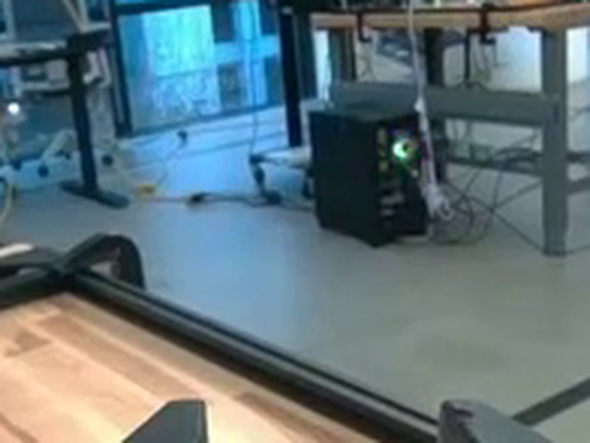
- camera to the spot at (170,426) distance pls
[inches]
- 3.7 in from the camera.
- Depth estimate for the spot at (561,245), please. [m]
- Looks like 3.282 m.
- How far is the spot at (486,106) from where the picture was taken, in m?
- Depth: 3.376 m.
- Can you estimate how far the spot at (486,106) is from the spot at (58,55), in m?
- roughly 1.882 m
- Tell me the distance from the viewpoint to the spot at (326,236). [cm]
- That's 375.0 cm.
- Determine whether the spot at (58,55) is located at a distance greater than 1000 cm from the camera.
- No
